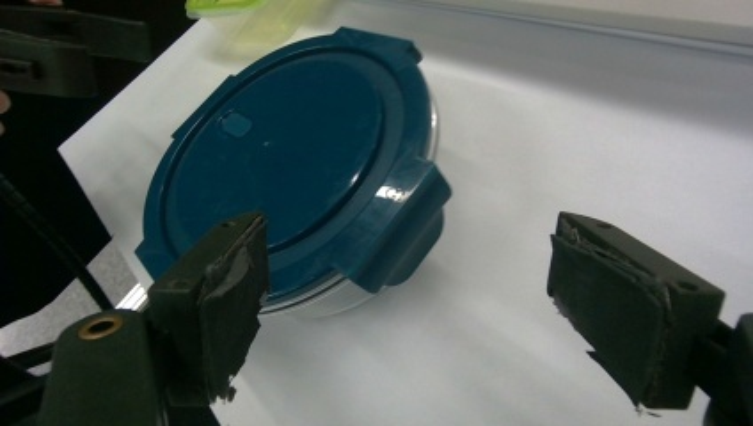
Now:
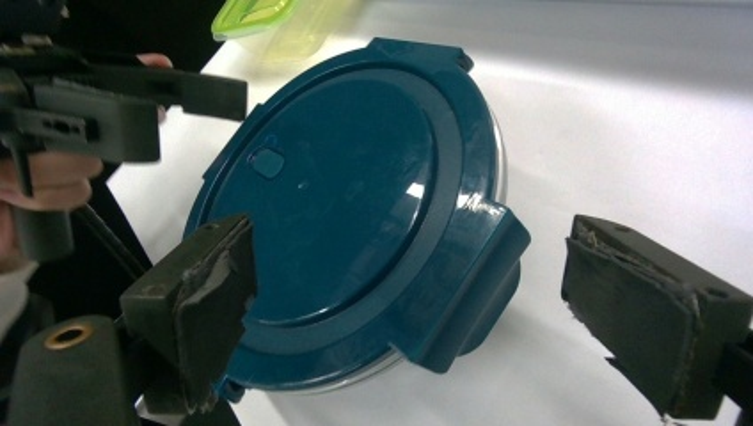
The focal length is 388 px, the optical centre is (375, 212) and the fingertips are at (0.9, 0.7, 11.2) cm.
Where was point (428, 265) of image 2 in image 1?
[369, 205]
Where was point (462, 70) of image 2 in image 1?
[412, 60]
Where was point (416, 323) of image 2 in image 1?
[355, 248]
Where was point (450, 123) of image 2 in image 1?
[397, 100]
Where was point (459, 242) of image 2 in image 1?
[394, 188]
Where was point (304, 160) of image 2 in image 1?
[270, 124]
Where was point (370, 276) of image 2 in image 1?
[321, 215]
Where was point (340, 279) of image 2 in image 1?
[295, 217]
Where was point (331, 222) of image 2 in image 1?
[290, 174]
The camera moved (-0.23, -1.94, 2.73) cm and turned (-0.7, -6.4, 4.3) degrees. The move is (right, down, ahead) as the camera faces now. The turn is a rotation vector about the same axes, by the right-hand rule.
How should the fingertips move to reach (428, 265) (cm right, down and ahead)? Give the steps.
In image 1: (369, 205)
Lens distortion: small
Without the rotation = (369, 205) rotated by (0.7, 6.4, -4.3) degrees = (412, 199)
Shift in y = 199 - 265 = -66 px
Pixels from centre = 199 - 212 = -13 px
Depth = (focal length * move down - pixels from centre * move ahead) / shift = (388 * (-1.94) - (-13) * 2.73) / (-66) = (-752.72 - (-35.49)) / (-66) = -717.23 / (-66) = 10.9 cm
Right of the camera = (x - centre x) * depth / focal length = (428 - 375) * 10.9 / 388 = 1.5 cm
Down from the camera = (y - centre y) * depth / focal length = (265 - 212) * 10.9 / 388 = 1.5 cm
From the fingertips = (right, down, depth) - fingertips = (1.5, 1.5, 10.9) - (0.9, 0.7, 11.2) = (0.6, 0.8, -0.3) cm
Is that point where the fingertips would close? yes
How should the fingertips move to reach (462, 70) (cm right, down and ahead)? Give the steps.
In image 1: (412, 60)
Lens distortion: small
Without the rotation = (412, 60) rotated by (0.7, 6.4, -4.3) degrees = (445, 48)
Shift in y = 48 - 70 = -22 px
Pixels from centre = 48 - 212 = -164 px
Depth = (focal length * move down - pixels from centre * move ahead) / shift = (388 * (-1.94) - (-164) * 2.73) / (-22) = (-752.72 - (-447.72)) / (-22) = -305 / (-22) = 13.9 cm
Right of the camera = (x - centre x) * depth / focal length = (462 - 375) * 13.9 / 388 = 3.1 cm
Down from the camera = (y - centre y) * depth / focal length = (70 - 212) * 13.9 / 388 = -5.1 cm
From the fingertips = (right, down, depth) - fingertips = (3.1, -5.1, 13.9) - (0.9, 0.7, 11.2) = (2.2, -5.8, 2.7) cm
Is that point where the fingertips would close? no
